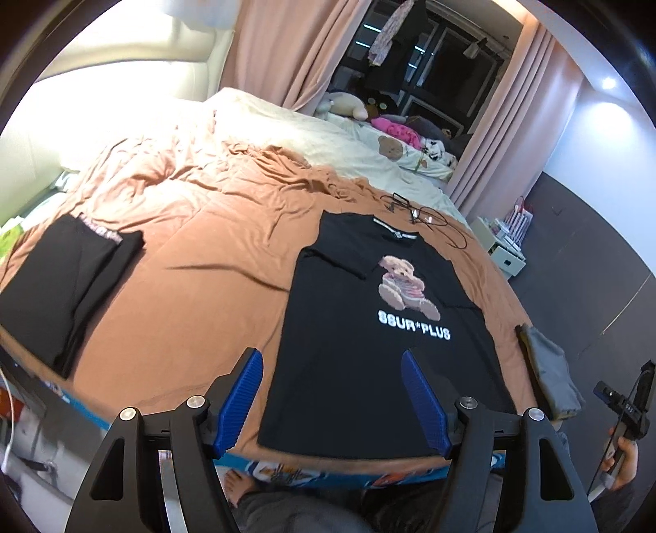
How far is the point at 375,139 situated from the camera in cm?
155.0

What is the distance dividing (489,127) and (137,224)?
2.054 m

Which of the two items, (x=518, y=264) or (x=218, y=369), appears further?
(x=518, y=264)

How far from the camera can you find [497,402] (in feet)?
1.444

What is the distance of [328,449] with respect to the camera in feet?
0.944

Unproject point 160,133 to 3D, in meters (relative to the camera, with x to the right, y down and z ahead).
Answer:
(-0.523, -0.467, 0.548)

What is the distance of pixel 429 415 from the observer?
0.075 metres

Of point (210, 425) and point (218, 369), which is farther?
point (218, 369)

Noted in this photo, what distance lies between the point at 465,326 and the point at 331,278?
383mm

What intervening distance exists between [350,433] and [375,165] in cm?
125.4

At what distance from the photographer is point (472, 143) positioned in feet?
4.772

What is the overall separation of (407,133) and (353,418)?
193.1cm

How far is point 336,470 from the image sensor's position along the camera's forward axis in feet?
0.960

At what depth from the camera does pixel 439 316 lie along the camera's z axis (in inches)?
23.38

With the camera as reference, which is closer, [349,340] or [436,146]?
[349,340]

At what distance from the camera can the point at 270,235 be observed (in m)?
0.592

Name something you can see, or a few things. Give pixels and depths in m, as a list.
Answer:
- tee (369,349): 0.442 m
- bed (197,263): 0.441 m

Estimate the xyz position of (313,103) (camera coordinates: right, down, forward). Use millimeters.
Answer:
(-99, -1113, 1264)
